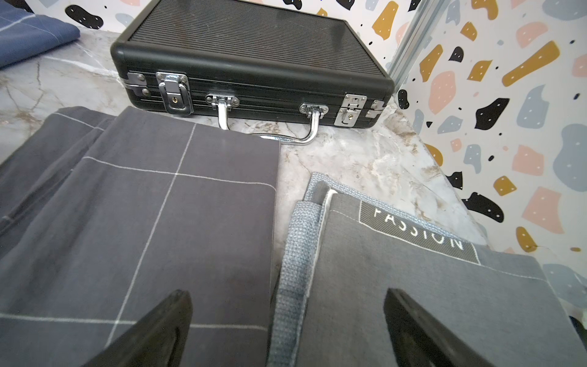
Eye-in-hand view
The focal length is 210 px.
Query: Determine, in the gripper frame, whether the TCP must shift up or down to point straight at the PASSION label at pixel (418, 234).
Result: down
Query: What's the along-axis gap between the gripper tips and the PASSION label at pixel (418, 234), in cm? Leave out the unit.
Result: 8.9
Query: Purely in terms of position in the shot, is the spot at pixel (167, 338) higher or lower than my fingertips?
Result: lower
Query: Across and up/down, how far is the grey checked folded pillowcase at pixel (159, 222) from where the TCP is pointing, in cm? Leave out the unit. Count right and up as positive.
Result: -8.8, 0.4
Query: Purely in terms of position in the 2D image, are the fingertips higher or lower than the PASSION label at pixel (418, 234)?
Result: lower
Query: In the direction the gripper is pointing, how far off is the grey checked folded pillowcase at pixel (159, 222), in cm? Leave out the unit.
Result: 4.9
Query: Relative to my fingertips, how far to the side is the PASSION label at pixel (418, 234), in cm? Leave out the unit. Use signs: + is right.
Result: 11.8
